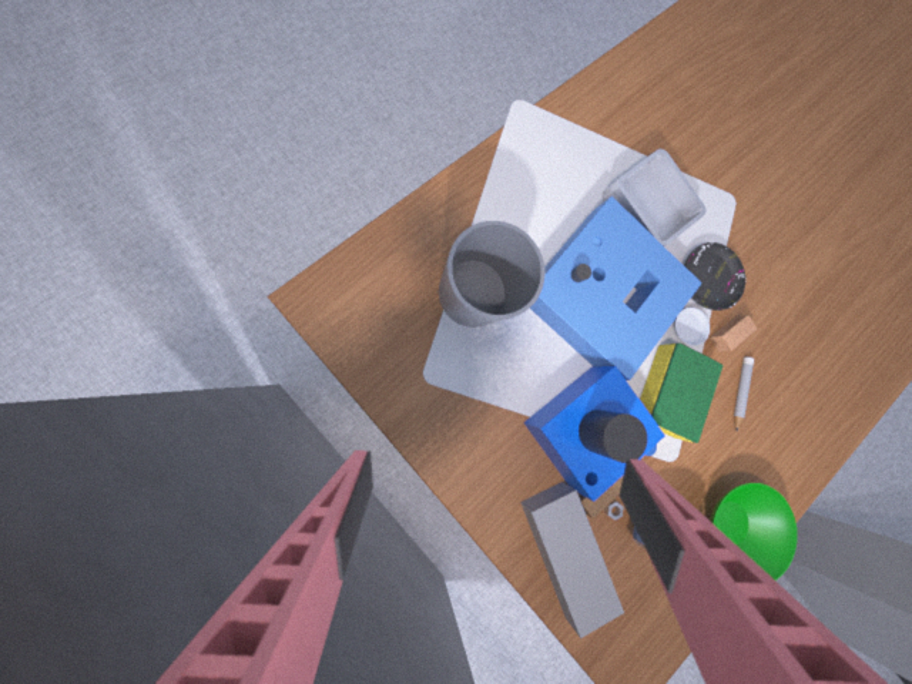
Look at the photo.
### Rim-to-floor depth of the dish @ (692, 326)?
6 mm.

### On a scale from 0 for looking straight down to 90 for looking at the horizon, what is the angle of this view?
11 degrees.

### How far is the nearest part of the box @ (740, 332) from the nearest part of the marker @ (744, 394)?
28 mm.

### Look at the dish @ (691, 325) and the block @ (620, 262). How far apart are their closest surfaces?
20 mm.

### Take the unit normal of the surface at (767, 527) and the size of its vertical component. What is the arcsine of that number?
46 degrees.

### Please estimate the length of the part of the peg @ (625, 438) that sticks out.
52 mm.

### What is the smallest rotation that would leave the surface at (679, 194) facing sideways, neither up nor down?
1 degree.

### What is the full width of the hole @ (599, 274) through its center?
17 mm.

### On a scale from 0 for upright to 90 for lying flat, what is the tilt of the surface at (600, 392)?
89 degrees.

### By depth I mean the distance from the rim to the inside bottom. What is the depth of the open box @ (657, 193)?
32 mm.

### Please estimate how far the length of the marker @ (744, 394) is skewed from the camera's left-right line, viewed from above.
75 degrees.

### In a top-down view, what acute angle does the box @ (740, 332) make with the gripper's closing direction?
37 degrees.

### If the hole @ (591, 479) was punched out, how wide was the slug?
15 mm.

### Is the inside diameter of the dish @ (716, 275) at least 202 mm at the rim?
No.

